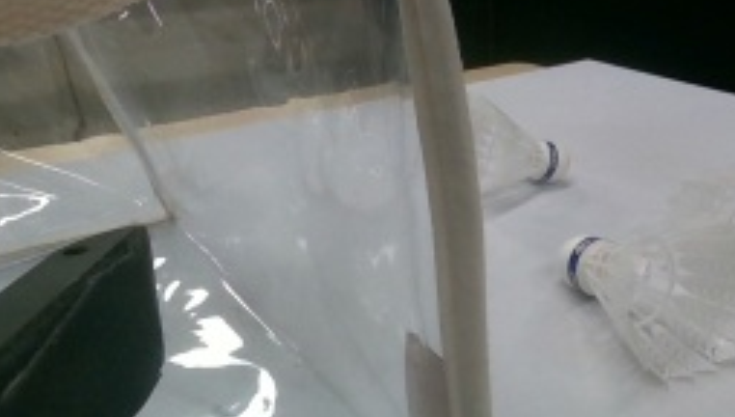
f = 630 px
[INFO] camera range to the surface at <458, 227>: 13.1 cm
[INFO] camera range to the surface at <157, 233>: 33.2 cm
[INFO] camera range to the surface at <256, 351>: 24.9 cm
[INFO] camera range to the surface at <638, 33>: 104.7 cm
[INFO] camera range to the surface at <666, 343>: 25.6 cm
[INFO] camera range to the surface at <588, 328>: 26.5 cm
